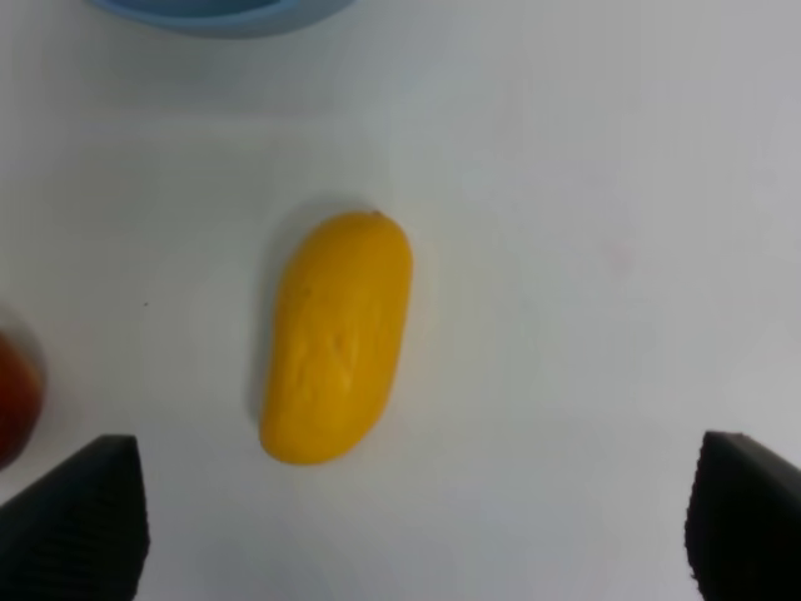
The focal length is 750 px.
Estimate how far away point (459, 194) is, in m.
0.324
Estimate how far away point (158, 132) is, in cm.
33.9
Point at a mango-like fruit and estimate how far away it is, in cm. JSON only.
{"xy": [343, 291], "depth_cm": 28.3}
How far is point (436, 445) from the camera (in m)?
0.325
